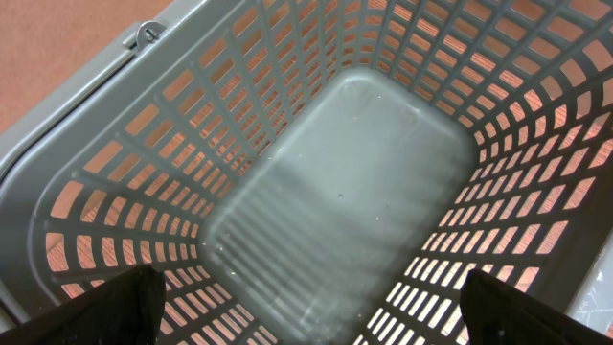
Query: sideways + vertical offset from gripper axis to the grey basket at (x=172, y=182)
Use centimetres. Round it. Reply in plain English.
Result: The sideways and vertical offset from the gripper's axis to the grey basket at (x=172, y=182) is 12 cm left and 6 cm down.
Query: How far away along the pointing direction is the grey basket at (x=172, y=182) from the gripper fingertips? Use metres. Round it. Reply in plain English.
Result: Ignoring sideways offset, the grey basket at (x=172, y=182) is ahead of the fingertips along the approach axis by 0.18 m.
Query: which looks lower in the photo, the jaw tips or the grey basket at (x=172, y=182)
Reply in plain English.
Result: The jaw tips are lower in the photo.
